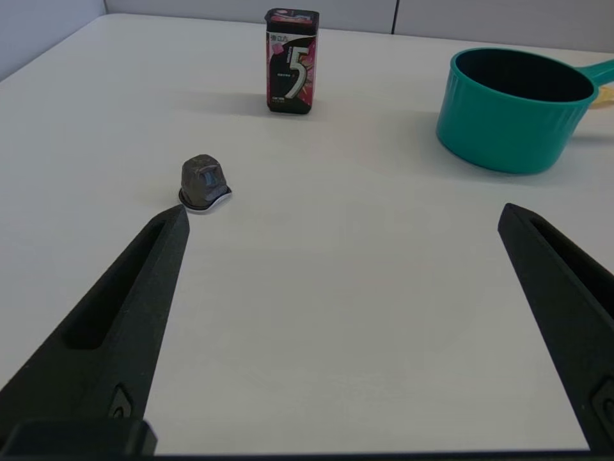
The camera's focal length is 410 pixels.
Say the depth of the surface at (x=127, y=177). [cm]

30.7 centimeters.

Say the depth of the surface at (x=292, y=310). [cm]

22.3 centimeters.

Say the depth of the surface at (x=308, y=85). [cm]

37.0 centimeters.

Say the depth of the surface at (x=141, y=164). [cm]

31.9 centimeters.

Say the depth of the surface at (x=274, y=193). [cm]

30.0 centimeters.

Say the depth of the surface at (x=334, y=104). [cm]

41.6 centimeters.

